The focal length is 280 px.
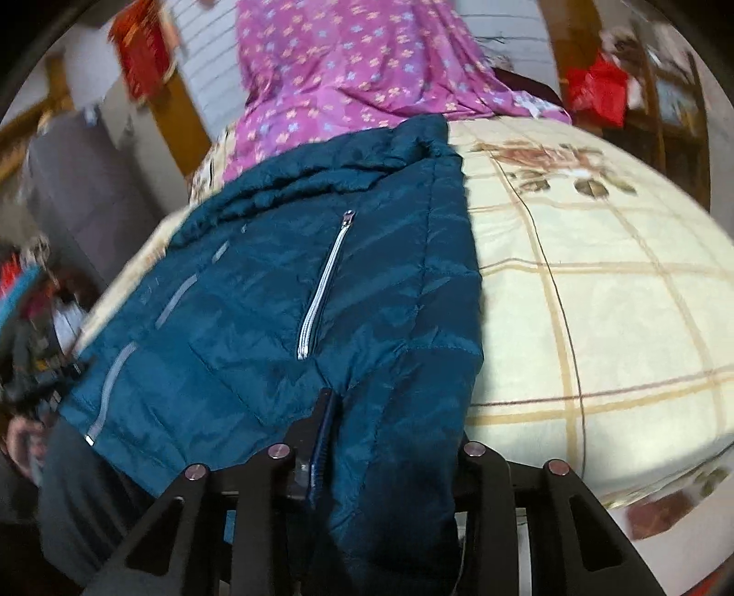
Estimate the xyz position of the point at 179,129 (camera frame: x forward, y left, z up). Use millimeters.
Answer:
(1064, 1107, 1134)

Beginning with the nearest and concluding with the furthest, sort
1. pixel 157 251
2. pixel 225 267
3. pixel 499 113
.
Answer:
pixel 225 267, pixel 157 251, pixel 499 113

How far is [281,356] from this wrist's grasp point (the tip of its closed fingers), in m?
0.054

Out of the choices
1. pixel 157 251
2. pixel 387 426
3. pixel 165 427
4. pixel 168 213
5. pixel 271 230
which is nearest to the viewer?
pixel 387 426

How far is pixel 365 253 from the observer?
0.636 feet

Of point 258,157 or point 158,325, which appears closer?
point 158,325

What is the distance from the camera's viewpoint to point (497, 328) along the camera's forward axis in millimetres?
140

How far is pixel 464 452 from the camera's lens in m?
0.077

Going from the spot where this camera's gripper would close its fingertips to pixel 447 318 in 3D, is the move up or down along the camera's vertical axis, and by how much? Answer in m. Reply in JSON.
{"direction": "up", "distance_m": 0.039}

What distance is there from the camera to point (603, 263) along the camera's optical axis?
145 mm

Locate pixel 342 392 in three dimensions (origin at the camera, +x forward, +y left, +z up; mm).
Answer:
(120, 12, -29)

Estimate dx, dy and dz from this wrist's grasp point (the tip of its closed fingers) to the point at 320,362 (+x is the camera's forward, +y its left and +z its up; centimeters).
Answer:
(0.4, 2.4, 1.8)

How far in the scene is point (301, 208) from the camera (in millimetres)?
302

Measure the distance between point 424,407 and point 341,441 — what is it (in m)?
0.033

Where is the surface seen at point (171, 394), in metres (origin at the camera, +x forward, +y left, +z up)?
(0.134, 0.117, -0.041)

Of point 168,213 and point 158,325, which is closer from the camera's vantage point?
point 158,325

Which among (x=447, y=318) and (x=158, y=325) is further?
(x=158, y=325)

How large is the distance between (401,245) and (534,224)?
0.118 m

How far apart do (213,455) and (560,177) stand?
1.331ft

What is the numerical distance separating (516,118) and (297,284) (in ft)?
2.701

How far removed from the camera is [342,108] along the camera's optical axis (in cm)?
84.3

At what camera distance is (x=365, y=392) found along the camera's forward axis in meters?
0.114

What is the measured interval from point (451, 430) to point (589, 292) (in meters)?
0.131

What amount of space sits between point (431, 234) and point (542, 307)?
9.0 centimetres

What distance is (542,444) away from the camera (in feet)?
0.307

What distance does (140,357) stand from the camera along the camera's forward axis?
165 mm

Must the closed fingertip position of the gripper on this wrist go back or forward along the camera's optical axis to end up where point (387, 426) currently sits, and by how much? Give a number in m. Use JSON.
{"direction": "back", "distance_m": 0.034}
